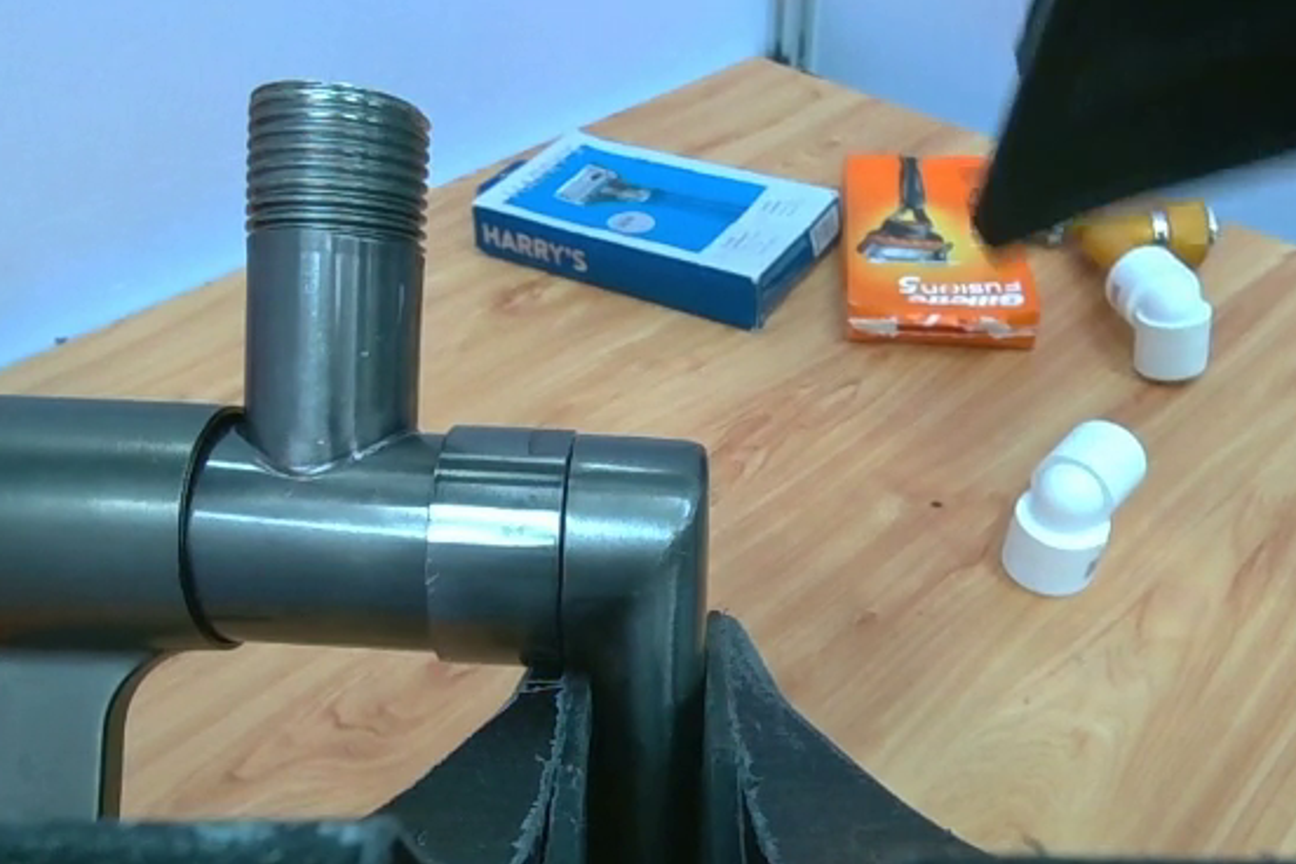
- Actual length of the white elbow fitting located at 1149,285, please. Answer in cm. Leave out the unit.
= 7.4
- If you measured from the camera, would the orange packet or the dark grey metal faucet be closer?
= dark grey metal faucet
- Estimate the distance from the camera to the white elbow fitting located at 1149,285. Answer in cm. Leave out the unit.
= 50.3
